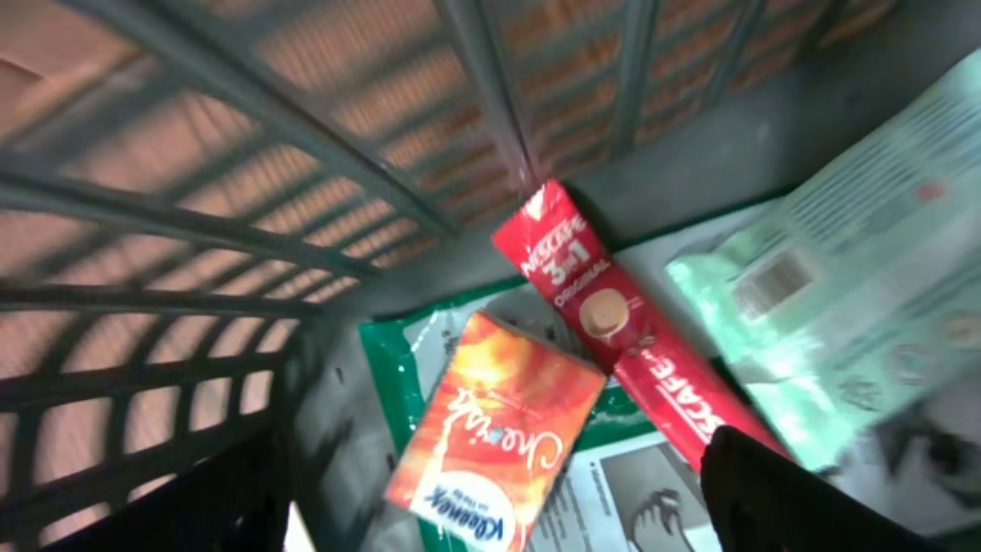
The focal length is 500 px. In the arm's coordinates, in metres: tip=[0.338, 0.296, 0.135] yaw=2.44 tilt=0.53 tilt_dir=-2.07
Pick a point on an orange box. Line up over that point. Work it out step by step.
Orange box: pixel (515, 396)
Going straight down, the gripper lands at: (516, 391)
Gap right in the image ≈ 0.000 m
Gap up in the image ≈ -0.001 m
Image right, in the arm's axes = (cos(yaw), sin(yaw)) = (cos(2.44), sin(2.44)) = (-0.764, 0.645)
Image up, in the arm's axes = (-sin(yaw), cos(yaw)) = (-0.645, -0.764)
Move = gap right · image right + gap up · image up = 0.000 · (-0.764, 0.645) + (-0.001) · (-0.645, -0.764) = (0.001, 0.001) m
New position = tip + move = (0.338, 0.296) + (0.001, 0.001) = (0.339, 0.297) m
Distance to move = √(0.001² + 0.001²) = 0.001 m
Lined up before the move (within 0.02 m)? 0.001 < 0.02, so yes
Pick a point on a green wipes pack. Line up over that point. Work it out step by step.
Green wipes pack: pixel (833, 293)
Going straight down, the gripper lands at: (516, 391)
Gap right in the image ≈ 0.108 m
Gap up in the image ≈ 0.034 m
Image right, in the arm's axes = (cos(yaw), sin(yaw)) = (cos(2.44), sin(2.44)) = (-0.764, 0.645)
Image up, in the arm's axes = (-sin(yaw), cos(yaw)) = (-0.645, -0.764)
Move = gap right · image right + gap up · image up = 0.108 · (-0.764, 0.645) + 0.034 · (-0.645, -0.764) = (-0.104, 0.044) m
New position = tip + move = (0.338, 0.296) + (-0.104, 0.044) = (0.234, 0.340) m
Distance to move = √((-0.104)² + 0.044²) = 0.113 m
Lined up before the move (within 0.02 m)? 0.113 ≥ 0.02, so no
